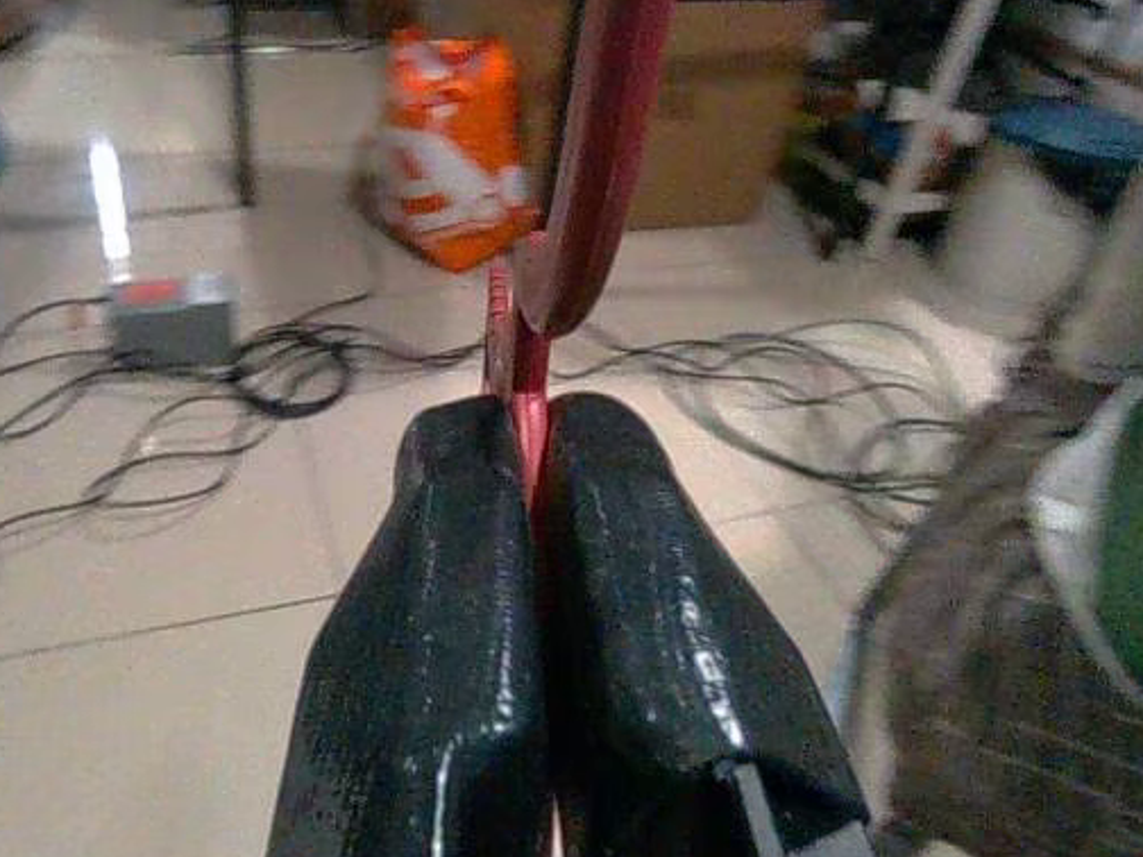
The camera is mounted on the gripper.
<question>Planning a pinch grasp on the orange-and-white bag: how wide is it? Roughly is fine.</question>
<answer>20 cm</answer>
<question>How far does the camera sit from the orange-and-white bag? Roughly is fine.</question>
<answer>129 cm</answer>
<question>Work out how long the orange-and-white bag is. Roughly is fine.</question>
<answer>34 cm</answer>
